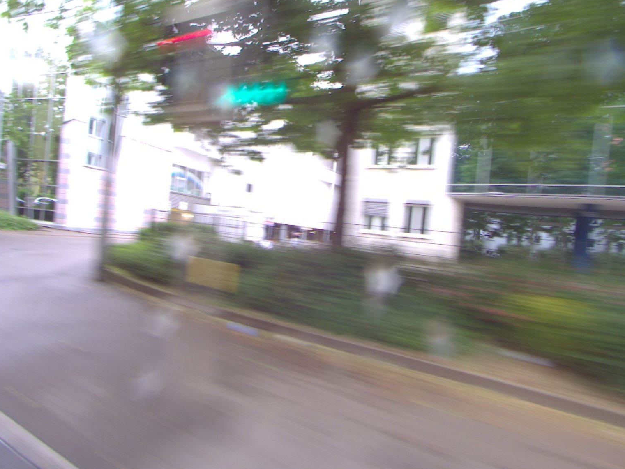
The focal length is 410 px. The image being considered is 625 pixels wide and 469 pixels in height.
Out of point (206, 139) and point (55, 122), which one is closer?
point (206, 139)

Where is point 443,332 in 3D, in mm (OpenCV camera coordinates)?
(1559, 1125, 4829)

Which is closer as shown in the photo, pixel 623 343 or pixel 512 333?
pixel 623 343

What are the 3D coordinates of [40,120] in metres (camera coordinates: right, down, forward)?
(-14.92, -6.01, 22.21)

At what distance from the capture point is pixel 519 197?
53.0 feet

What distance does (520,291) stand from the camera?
519 centimetres

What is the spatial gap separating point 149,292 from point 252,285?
6.69 feet

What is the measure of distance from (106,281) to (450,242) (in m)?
15.6

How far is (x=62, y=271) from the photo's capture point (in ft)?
27.2

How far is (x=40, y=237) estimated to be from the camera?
15.9m

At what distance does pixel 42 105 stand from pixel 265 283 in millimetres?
22673

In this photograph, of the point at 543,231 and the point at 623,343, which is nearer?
the point at 623,343

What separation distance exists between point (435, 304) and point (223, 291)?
3.37 metres

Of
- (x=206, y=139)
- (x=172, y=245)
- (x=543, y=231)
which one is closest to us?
(x=206, y=139)

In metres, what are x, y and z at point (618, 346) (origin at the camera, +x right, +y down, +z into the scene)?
(2.98, 1.05, 3.97)

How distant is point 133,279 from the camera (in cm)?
748

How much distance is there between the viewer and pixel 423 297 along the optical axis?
18.5 feet

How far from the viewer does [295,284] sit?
6022 mm

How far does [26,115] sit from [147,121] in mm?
16996

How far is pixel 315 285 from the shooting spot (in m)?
5.96

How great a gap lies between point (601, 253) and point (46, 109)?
28.7m

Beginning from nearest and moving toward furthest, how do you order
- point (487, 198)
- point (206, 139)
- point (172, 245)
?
point (206, 139) < point (172, 245) < point (487, 198)

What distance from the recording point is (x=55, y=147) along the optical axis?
22706 mm
